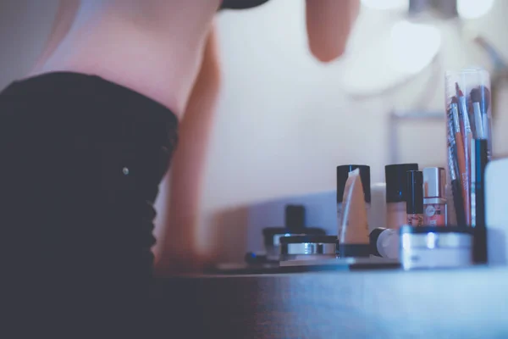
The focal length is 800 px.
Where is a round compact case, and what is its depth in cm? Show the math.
Location: (435, 247)
Edges: (400, 247), (472, 247)
Apparent size = 472 - 400 = 72 px
Real size ~ 6.9 cm
Distance = focal length * real size / apparent size = 800 * 6.9 / 72 = 76.7 cm
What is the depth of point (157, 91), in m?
1.130
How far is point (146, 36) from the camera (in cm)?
112.7
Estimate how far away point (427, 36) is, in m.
1.106
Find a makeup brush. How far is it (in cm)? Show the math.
Location: (466, 147)
Edges: (455, 82), (469, 223)
Apparent size = sqrt((469 - 455)**2 + (223 - 82)**2) = 142 px
Real size ~ 15.9 cm
Distance = focal length * real size / apparent size = 800 * 15.9 / 142 = 89.6 cm
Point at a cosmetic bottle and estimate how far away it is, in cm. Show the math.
Location: (354, 219)
Edges: (354, 256), (355, 169)
Apparent size = sqrt((355 - 354)**2 + (256 - 169)**2) = 87 px
Real size ~ 9.1 cm
Distance = focal length * real size / apparent size = 800 * 9.1 / 87 = 83.7 cm
